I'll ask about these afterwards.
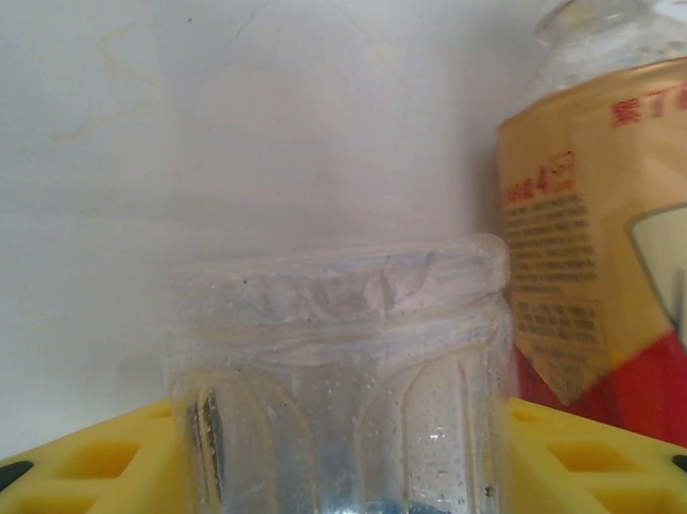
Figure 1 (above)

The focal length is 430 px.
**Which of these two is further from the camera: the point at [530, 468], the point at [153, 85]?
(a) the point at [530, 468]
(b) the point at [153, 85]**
b

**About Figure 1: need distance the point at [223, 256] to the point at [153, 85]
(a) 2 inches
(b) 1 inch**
a

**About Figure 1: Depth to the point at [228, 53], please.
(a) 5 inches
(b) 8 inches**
a

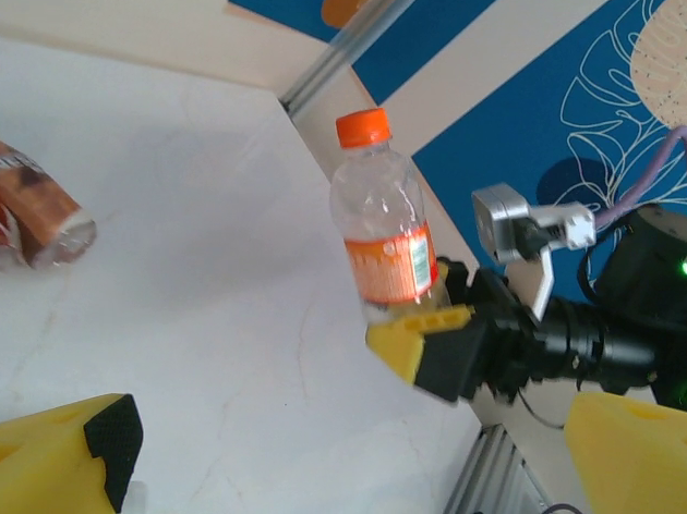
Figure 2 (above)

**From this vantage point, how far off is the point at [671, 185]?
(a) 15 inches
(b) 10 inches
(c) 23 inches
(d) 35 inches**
c

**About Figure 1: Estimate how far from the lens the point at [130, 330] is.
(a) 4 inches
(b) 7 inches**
a

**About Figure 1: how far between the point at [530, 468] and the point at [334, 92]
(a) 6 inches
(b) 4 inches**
b

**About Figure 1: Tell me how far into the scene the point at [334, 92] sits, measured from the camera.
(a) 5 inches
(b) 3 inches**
a

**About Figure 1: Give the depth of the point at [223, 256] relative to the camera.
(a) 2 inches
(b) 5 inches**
b

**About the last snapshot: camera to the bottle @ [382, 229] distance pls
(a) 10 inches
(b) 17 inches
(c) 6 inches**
a

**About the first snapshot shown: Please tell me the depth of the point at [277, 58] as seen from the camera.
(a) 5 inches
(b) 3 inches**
a

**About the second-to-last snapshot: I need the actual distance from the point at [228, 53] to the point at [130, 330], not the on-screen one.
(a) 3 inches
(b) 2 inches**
a

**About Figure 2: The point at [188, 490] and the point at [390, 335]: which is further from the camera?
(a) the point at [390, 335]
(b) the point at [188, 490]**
b

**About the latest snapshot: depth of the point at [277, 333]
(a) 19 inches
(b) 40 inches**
a

